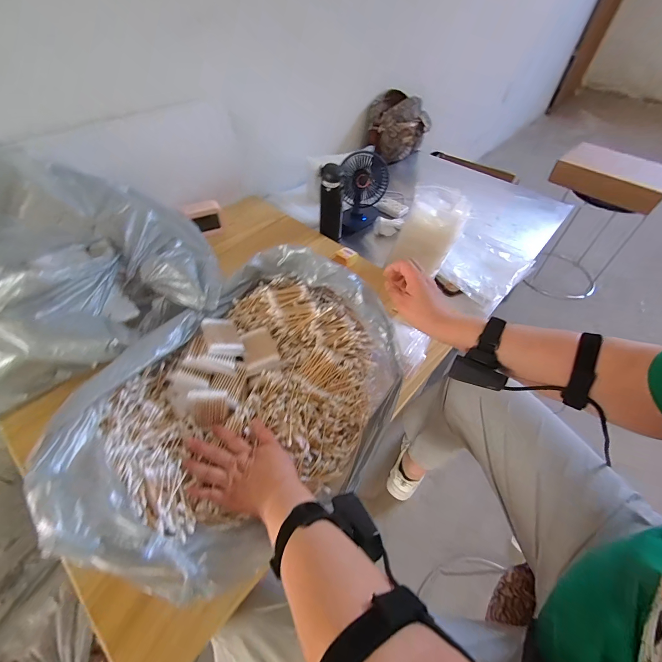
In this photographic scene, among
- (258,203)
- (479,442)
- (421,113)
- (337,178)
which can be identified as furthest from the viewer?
(421,113)

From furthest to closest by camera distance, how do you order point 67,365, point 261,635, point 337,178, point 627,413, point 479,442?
point 337,178 > point 479,442 > point 67,365 > point 261,635 > point 627,413

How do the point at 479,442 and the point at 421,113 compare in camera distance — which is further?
the point at 421,113

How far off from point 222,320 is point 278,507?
1.032ft

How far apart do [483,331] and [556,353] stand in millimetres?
88

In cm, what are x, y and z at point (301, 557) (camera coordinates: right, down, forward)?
(-2.5, 19.5, 27.3)

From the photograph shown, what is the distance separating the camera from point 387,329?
1.688ft

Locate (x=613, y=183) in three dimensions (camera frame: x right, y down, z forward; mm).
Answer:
(1069, -559, 1201)

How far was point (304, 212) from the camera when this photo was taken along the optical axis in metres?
1.034

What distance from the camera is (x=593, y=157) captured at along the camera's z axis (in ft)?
4.298

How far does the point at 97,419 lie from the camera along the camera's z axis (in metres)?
0.423

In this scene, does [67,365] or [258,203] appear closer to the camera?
[67,365]

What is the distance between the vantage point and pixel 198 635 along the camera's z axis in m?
0.390

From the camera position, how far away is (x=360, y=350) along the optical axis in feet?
1.897

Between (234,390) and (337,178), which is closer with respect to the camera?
(234,390)

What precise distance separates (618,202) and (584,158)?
23.2 centimetres

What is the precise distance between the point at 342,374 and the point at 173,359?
11.09 inches

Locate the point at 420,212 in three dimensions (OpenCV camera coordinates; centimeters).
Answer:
(19.5, -25.8, 69.1)

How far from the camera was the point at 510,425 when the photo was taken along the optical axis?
1.828 feet

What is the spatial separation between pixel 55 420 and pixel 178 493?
0.566 feet

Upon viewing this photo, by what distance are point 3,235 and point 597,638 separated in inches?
34.42

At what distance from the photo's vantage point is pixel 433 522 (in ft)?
2.966

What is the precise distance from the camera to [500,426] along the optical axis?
0.564 meters
